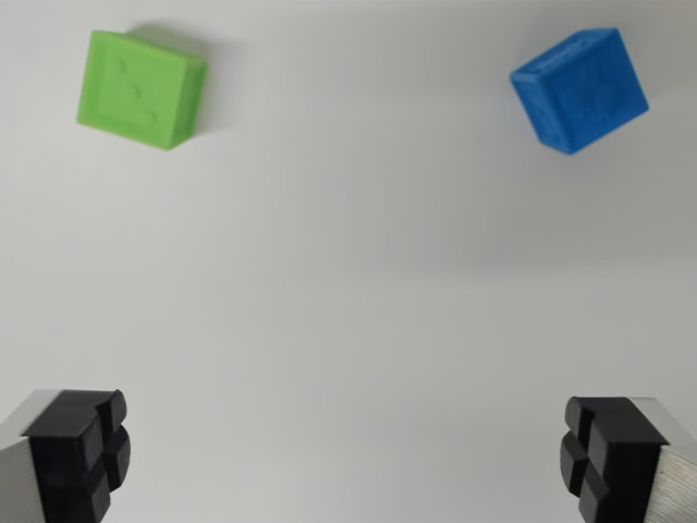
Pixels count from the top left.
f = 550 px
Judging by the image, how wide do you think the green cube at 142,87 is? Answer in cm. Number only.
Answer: 7.0
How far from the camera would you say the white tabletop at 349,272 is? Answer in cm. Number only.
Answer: 41.9
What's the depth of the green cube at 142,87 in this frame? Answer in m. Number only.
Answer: 0.324
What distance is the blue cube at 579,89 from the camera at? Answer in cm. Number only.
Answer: 33.5
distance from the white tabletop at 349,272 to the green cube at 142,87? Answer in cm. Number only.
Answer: 18.8
